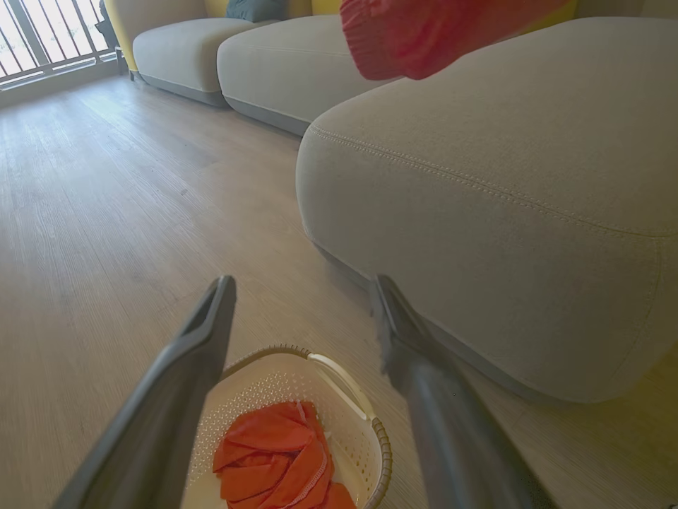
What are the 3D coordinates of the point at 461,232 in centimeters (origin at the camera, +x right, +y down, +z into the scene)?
(14.4, -2.6, 42.2)

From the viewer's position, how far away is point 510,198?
37.9 centimetres

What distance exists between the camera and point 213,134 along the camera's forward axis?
1.483 m

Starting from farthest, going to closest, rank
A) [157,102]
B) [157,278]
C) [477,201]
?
[157,102] → [157,278] → [477,201]

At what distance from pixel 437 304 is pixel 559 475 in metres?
0.277

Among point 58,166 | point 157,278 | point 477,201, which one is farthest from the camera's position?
point 58,166

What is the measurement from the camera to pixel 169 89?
6.354ft

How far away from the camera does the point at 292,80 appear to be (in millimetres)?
1163

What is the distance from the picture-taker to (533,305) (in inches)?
15.27

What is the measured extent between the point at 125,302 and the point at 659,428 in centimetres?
99.6

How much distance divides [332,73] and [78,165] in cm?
116.0

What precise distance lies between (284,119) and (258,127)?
0.255m

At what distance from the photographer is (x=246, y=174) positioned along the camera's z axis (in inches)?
47.00

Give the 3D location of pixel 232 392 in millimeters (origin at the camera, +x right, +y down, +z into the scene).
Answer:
(-144, 186, 465)

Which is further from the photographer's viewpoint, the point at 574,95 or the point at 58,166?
the point at 58,166

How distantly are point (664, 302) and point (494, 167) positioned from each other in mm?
203

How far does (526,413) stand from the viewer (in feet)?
1.786

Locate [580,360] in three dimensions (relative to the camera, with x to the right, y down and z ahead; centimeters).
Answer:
(26.0, 11.4, 39.0)

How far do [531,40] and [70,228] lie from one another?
51.90 inches

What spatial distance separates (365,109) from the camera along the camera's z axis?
54.9 centimetres

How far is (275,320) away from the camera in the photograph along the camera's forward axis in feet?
2.329

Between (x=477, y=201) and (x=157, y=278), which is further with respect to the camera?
(x=157, y=278)

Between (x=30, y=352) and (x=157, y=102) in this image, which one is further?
(x=157, y=102)
